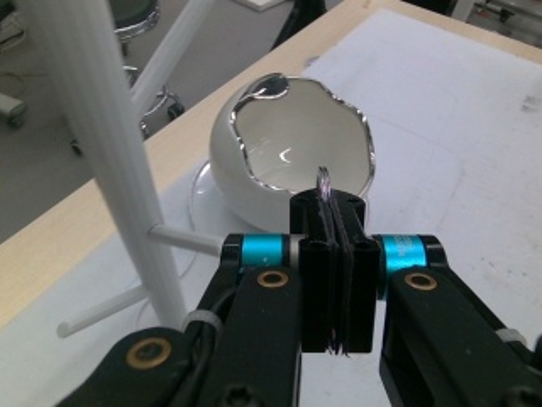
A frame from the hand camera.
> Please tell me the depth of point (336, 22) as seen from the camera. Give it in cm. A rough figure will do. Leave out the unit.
65
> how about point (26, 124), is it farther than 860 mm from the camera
Yes
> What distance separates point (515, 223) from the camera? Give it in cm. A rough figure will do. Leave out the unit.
36
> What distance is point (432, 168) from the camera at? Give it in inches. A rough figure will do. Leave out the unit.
16
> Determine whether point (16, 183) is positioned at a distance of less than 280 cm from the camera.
Yes
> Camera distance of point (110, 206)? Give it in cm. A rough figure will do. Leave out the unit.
15
